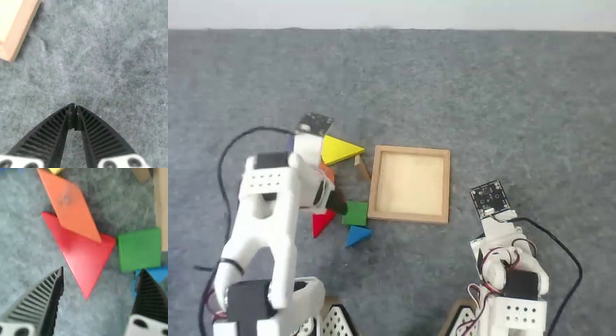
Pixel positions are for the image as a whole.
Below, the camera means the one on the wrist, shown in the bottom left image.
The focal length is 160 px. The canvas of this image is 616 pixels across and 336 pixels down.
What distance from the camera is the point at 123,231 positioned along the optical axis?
0.475 ft

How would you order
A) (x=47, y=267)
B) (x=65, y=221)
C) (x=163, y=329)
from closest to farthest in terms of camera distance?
(x=163, y=329), (x=65, y=221), (x=47, y=267)

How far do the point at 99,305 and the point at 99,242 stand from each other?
7.7 centimetres

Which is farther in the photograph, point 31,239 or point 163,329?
point 31,239

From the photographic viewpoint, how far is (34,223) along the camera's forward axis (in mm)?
140

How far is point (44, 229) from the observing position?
14.2 cm

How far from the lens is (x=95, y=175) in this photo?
5.05 inches

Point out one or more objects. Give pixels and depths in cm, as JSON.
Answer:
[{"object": "green square", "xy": [139, 249], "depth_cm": 14.2}, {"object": "red triangle", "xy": [84, 257], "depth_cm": 13.9}, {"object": "orange parallelogram", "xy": [70, 204], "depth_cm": 12.4}]

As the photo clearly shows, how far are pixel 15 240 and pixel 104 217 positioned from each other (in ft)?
0.275

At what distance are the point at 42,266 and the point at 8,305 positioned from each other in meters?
0.062

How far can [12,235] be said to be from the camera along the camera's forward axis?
0.143 metres

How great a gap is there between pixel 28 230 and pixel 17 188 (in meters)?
0.036

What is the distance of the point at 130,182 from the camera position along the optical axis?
130 millimetres

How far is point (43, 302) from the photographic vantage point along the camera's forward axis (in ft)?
0.287

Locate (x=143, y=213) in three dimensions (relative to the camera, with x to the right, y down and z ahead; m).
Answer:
(0.051, -0.033, 0.139)

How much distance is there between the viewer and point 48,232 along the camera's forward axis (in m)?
0.143

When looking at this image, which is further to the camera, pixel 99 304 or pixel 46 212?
pixel 99 304

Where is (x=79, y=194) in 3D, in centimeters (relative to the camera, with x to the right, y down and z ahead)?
(-0.3, -4.4, 12.2)
